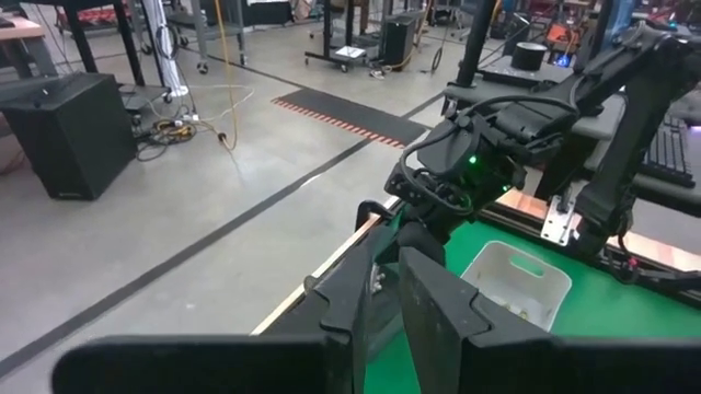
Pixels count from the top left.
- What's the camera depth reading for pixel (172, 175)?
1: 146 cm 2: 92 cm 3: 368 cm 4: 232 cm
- 4
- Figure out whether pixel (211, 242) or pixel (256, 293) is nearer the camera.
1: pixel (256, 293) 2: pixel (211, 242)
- 1
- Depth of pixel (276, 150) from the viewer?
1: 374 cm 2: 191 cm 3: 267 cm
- 3
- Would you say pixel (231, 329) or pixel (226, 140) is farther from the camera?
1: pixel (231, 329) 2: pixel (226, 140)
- 2
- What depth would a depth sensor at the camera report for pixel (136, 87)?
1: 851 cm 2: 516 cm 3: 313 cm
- 3
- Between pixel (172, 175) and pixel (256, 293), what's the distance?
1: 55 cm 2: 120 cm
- 2
